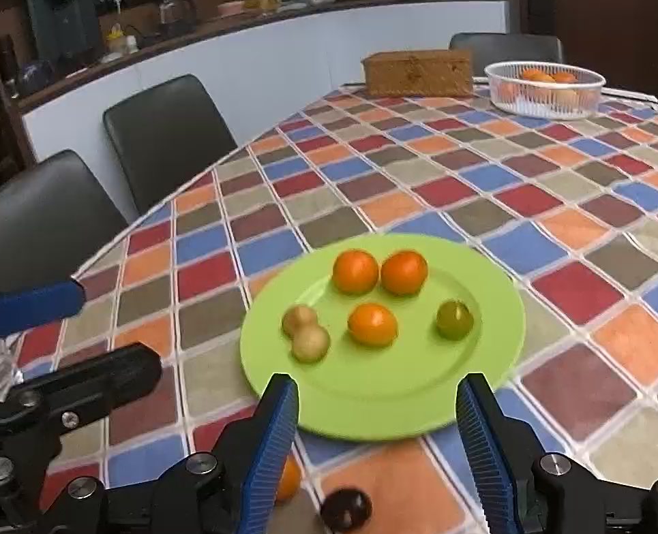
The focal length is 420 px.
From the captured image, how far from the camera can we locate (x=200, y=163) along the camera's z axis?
1.17 metres

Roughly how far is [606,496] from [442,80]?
3.139 feet

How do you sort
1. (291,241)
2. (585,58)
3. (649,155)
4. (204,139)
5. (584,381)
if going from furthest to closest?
(585,58) > (204,139) > (649,155) > (291,241) > (584,381)

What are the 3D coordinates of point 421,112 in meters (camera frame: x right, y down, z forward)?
(0.184, -0.319, 0.806)

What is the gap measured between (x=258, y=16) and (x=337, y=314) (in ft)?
5.31

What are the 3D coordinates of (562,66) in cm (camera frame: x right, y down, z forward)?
(52.8, -47.3, 78.6)

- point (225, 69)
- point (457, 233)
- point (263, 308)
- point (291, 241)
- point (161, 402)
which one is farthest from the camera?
point (225, 69)

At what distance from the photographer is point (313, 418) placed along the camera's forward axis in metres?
0.26

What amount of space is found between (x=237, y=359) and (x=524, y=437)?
0.927 ft

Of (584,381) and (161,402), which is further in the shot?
(161,402)

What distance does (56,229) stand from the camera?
2.567 ft

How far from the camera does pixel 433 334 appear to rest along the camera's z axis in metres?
0.31

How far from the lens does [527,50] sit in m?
1.05

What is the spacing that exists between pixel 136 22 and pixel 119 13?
0.307 ft

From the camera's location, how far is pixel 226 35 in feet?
4.35

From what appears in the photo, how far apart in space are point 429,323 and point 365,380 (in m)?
0.07

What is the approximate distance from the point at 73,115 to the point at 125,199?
29.3 centimetres

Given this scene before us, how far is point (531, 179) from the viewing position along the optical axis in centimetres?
49.9

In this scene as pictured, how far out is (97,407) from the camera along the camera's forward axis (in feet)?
0.35

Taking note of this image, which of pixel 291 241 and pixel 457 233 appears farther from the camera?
pixel 291 241

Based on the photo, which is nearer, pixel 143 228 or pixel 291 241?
pixel 291 241

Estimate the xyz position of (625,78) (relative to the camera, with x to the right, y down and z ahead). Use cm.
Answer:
(158.5, -105.4, 170.8)

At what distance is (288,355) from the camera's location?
0.32 meters
